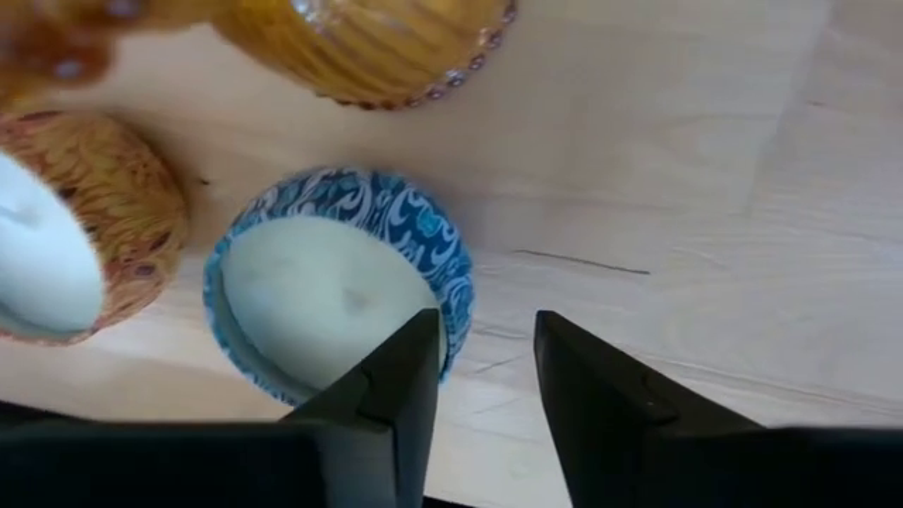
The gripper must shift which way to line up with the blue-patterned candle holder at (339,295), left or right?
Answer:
Left
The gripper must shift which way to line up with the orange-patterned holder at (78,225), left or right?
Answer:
Left
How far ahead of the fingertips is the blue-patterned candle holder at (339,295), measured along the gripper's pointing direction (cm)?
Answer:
0.7 cm
